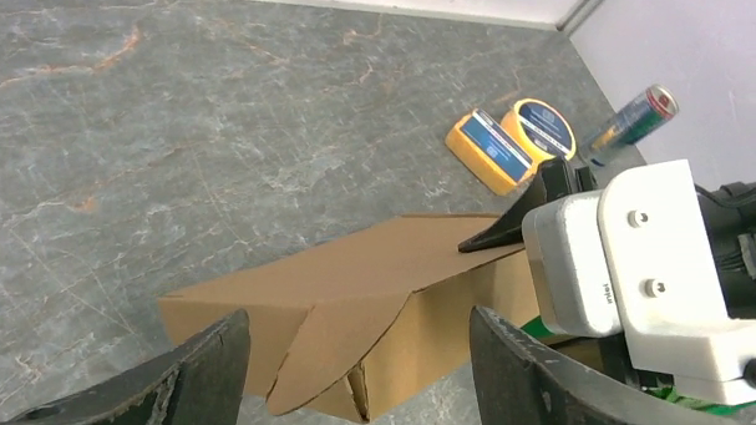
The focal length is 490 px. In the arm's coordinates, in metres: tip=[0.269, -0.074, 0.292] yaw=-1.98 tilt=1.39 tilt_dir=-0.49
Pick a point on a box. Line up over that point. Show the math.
Box: at (359, 318)
Spot straight below the gripper: (295, 381)
Offset right in the image ≈ 0.021 m
Offset up in the image ≈ 0.023 m
Image right, in the arm's axes = (cos(yaw), sin(yaw)) = (cos(-1.98), sin(-1.98)) = (-0.398, -0.917)
Image up, in the arm's axes = (-sin(yaw), cos(yaw)) = (0.917, -0.398)
Move = offset right × image right + offset up × image up = 0.021 × (-0.398, -0.917) + 0.023 × (0.917, -0.398) = (0.013, -0.028) m
Goal = tip + move = (0.269, -0.074) + (0.013, -0.028) = (0.282, -0.102) m
Distance to move = √(0.013² + (-0.028)²) = 0.031 m
Lined up to begin with (within 0.02 m)? 0.031 ≥ 0.02, so no
